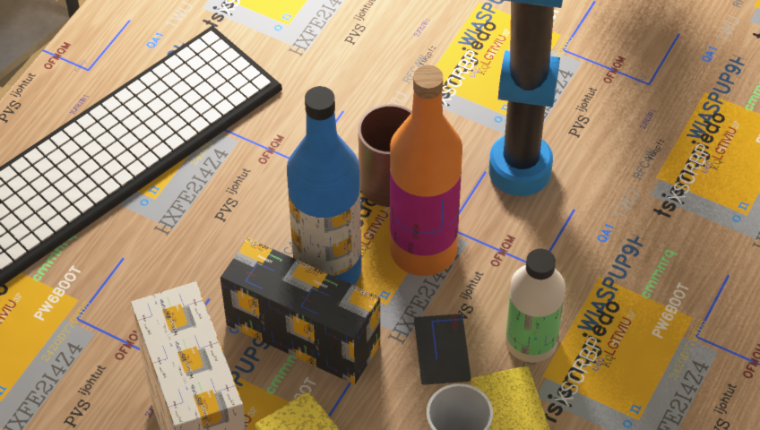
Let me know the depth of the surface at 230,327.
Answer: It's 201 centimetres away.
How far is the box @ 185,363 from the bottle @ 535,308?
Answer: My estimate is 38 centimetres.
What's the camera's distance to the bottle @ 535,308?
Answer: The camera is 189 centimetres from the bottle @ 535,308.
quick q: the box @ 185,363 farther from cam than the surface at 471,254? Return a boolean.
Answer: false
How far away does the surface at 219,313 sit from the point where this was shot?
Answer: It's about 202 centimetres away.
